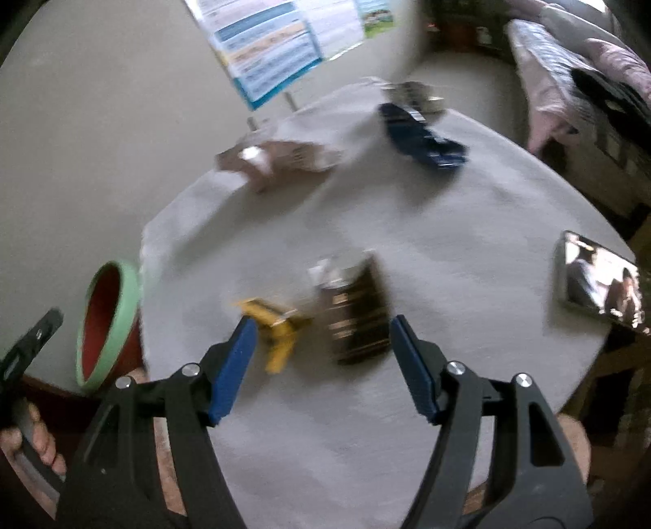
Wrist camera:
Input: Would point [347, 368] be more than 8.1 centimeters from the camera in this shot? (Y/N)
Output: Y
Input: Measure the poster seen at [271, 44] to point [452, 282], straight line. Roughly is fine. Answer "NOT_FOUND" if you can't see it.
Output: 82 centimeters
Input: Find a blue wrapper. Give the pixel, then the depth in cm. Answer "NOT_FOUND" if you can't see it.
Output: [420, 138], 24 centimeters
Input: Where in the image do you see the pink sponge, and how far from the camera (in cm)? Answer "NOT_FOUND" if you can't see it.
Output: NOT_FOUND
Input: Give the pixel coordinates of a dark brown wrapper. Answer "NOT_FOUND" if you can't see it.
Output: [357, 313]
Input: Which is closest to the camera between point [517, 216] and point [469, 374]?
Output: point [469, 374]
